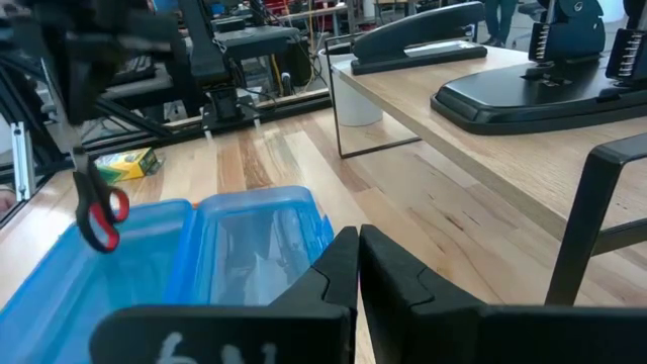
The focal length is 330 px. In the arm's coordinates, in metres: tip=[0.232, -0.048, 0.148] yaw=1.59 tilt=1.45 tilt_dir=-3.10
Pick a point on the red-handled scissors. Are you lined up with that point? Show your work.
Red-handled scissors: at (98, 213)
Going straight down, the gripper lands: below the picture
Offset right in the picture ≈ -0.266 m
Offset up in the picture ≈ 0.194 m
Picture right, in the arm's axes = (cos(yaw), sin(yaw)) = (cos(1.59), sin(1.59)) = (-0.019, 1.000)
Picture up, in the arm's axes = (-sin(yaw), cos(yaw)) = (-1.000, -0.019)
Move = offset right × picture right + offset up × picture up = -0.266 × (-0.019, 1.000) + 0.194 × (-1.000, -0.019) = (-0.189, -0.270) m
Target = tip + move = (0.232, -0.048) + (-0.189, -0.270) = (0.043, -0.318) m
Distance to move = √((-0.189)² + (-0.270)²) = 0.330 m
Lined up (within 0.02 m)? 0.330 ≥ 0.02, so no
